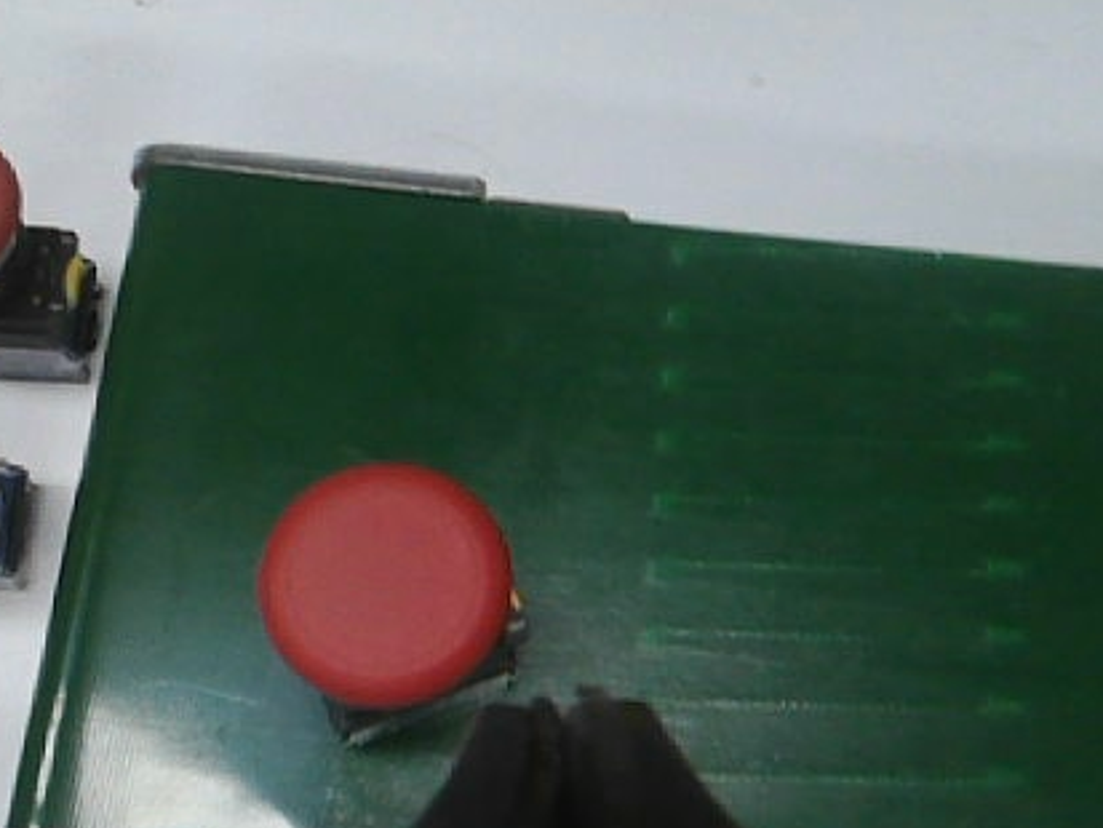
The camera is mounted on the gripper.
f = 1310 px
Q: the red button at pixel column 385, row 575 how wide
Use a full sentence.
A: The breadth of the red button at pixel column 385, row 575 is about 4.1 centimetres.
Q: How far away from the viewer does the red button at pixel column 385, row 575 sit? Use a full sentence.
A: The red button at pixel column 385, row 575 has a depth from the camera of 21.8 centimetres.
